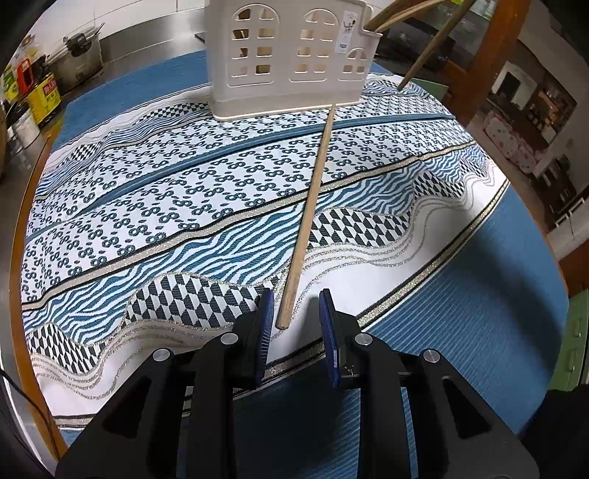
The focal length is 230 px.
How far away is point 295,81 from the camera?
0.193m

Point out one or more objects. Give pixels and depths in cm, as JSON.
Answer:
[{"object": "cloth", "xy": [155, 192], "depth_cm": 14.9}, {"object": "holder", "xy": [285, 61], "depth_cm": 16.7}, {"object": "light chopstick", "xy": [308, 214], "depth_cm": 16.1}]

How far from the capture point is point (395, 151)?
220mm

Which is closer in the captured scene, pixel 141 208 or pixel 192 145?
pixel 141 208

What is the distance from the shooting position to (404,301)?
0.465 feet

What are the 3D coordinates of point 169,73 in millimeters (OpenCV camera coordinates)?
(-212, -274, 257)

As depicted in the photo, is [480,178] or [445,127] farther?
[445,127]

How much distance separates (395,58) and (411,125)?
737 millimetres

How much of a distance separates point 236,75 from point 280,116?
0.224ft

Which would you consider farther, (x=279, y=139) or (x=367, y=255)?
(x=279, y=139)

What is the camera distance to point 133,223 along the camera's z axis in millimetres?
132

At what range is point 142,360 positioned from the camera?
9.7 centimetres

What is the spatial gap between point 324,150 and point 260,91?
9.0 centimetres

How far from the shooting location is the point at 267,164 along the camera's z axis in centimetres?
18.0

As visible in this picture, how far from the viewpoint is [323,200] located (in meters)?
0.171

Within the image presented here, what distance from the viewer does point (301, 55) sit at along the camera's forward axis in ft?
0.544

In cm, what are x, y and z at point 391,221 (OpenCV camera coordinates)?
(7.6, -1.3, 17.1)

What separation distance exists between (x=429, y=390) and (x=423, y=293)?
11.1 cm
